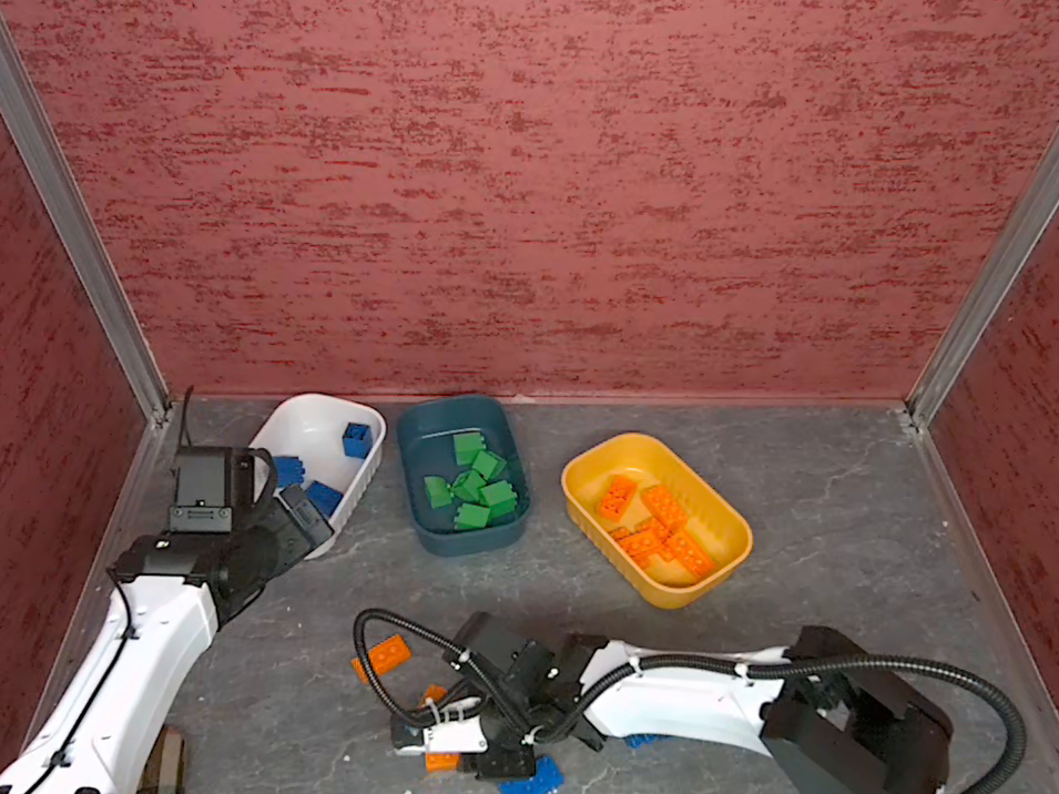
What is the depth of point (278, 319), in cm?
115.7
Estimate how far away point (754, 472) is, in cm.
115.7
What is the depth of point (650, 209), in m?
1.009
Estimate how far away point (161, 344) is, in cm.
119.8
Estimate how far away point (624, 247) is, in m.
1.051
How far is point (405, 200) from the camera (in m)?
0.997
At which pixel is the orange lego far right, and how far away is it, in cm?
(673, 515), 108.0 cm
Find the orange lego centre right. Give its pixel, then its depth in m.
(647, 551), 1.045 m
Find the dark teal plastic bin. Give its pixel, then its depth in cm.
(469, 491), 110.4 cm
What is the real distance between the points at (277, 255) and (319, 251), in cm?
5.7
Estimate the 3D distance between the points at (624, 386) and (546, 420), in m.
0.143
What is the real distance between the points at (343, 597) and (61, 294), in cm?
53.0
